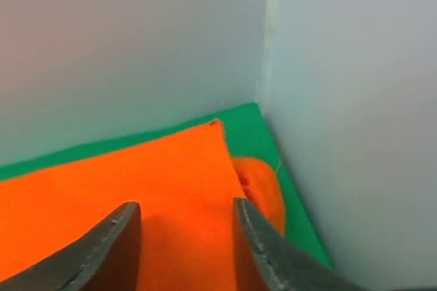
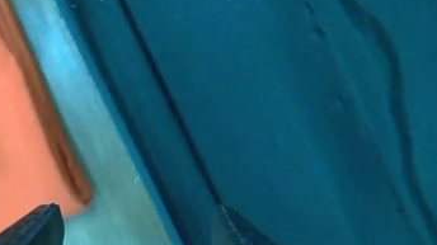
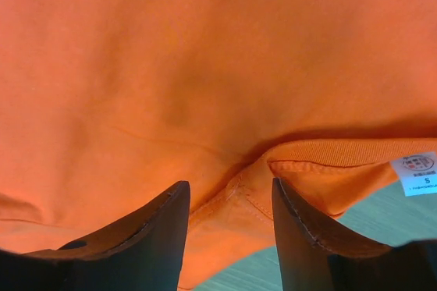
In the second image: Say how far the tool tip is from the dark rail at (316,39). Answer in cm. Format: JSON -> {"result_cm": 9.0}
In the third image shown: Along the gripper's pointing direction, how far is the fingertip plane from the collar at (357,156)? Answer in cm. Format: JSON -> {"result_cm": 2.2}
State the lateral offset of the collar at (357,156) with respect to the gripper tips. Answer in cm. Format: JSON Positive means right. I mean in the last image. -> {"right_cm": 6.8}
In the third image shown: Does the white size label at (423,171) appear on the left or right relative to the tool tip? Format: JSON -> {"result": "right"}
